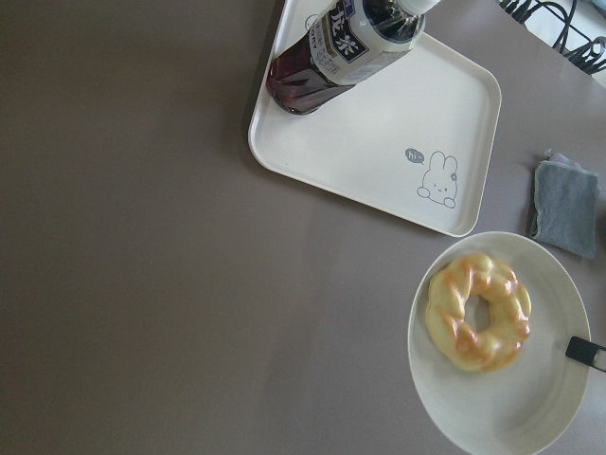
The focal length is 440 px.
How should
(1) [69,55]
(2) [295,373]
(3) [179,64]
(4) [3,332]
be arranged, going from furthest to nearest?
(2) [295,373], (3) [179,64], (1) [69,55], (4) [3,332]

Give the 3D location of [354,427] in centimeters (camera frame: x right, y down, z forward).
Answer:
(5.6, 21.8, 48.6)

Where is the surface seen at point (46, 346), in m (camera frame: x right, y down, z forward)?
(-0.215, 0.097, 0.368)

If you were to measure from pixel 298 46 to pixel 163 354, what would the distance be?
30.0 cm

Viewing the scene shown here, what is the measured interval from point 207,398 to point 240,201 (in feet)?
0.632

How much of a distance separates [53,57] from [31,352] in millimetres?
249

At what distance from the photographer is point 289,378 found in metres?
0.456

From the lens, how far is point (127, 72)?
1.311 ft

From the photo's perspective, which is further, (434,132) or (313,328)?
(434,132)

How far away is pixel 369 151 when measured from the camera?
500 millimetres

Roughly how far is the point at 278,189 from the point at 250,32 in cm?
16.1

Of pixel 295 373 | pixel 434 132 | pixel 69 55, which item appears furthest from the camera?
pixel 434 132

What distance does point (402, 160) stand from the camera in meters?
0.519

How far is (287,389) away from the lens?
45.5cm

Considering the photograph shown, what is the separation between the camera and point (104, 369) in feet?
1.264

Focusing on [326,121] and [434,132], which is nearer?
[326,121]

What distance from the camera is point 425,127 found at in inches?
21.03

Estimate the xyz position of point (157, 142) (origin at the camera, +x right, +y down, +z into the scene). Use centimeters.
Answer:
(-13.5, -8.1, 40.9)

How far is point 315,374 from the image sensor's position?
0.469 metres

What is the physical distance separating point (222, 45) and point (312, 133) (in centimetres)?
12.5

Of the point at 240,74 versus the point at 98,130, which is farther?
the point at 240,74

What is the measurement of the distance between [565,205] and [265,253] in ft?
1.475

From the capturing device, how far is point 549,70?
628mm
